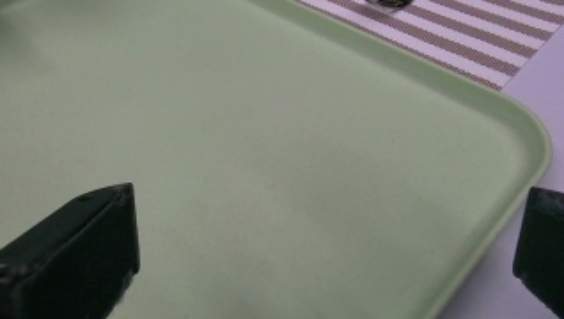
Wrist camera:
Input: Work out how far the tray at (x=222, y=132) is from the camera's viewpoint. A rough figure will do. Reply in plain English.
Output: The tray at (x=222, y=132) appears at a camera distance of 8 in.
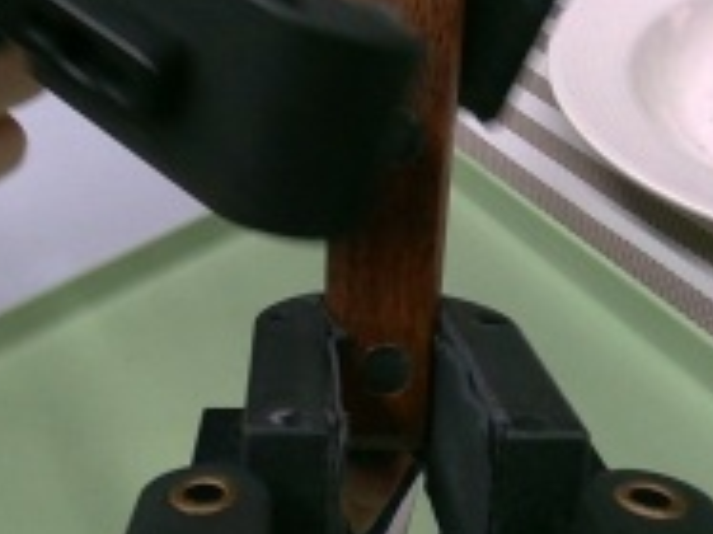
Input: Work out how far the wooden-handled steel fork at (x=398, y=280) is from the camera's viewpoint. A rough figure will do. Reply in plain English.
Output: The wooden-handled steel fork at (x=398, y=280) appears at a camera distance of 3 in.
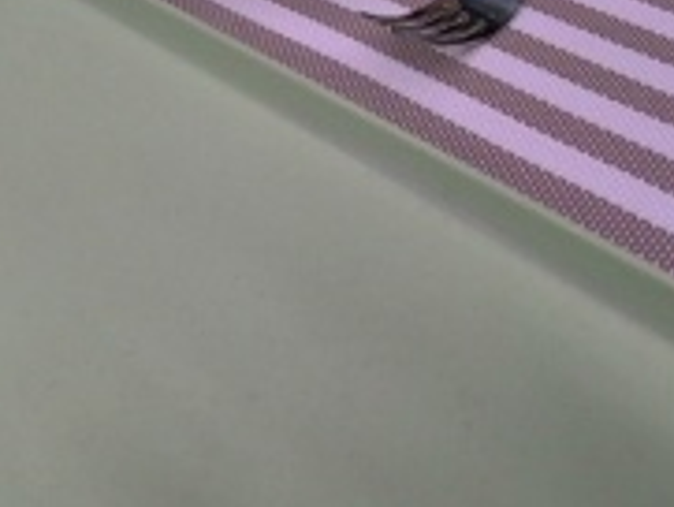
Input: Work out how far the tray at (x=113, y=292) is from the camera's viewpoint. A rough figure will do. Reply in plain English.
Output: The tray at (x=113, y=292) appears at a camera distance of 8 in.
